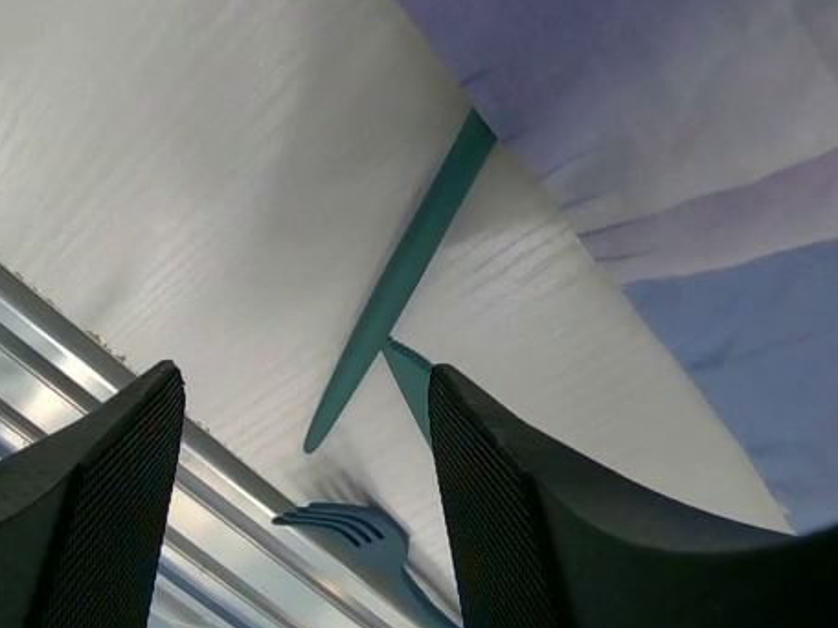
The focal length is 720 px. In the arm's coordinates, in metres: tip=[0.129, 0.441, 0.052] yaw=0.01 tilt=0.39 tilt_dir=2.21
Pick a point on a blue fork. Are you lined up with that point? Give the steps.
Blue fork: pixel (372, 535)
Spot straight below the gripper: (339, 281)
Gap right in the image ≈ 0.013 m
Gap up in the image ≈ -0.095 m
Image right, in the arm's axes = (cos(yaw), sin(yaw)) = (cos(0.01), sin(0.01)) = (1.000, 0.010)
Image up, in the arm's axes = (-sin(yaw), cos(yaw)) = (-0.010, 1.000)
Move = gap right × image right + gap up × image up = 0.013 × (1.000, 0.010) + (-0.095) × (-0.010, 1.000) = (0.014, -0.095) m
Target = tip + move = (0.129, 0.441) + (0.014, -0.095) = (0.143, 0.346) m
Length of the move = √(0.014² + (-0.095)²) = 0.096 m
Lined up (within 0.02 m)? 0.096 ≥ 0.02, so no
